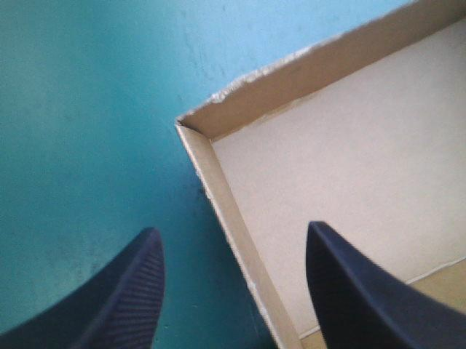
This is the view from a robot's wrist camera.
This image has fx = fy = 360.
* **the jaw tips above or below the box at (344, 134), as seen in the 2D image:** below
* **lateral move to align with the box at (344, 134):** right by 9.7 centimetres
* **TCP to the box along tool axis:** 19.3 centimetres
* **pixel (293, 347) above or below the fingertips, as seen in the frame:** below
